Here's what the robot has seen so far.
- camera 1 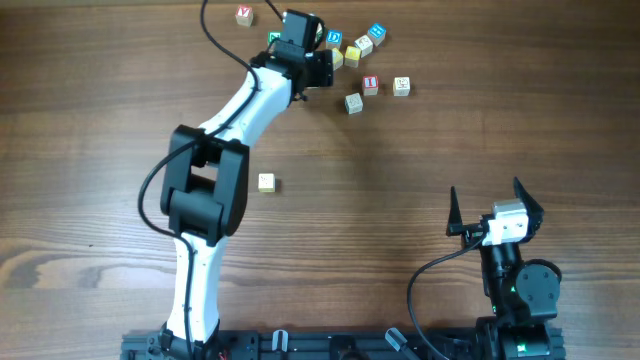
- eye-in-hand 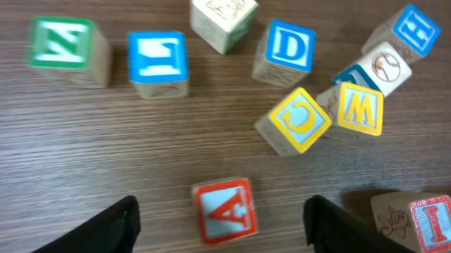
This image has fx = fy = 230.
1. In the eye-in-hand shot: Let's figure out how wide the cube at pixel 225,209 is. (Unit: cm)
Approx. 2.9 cm
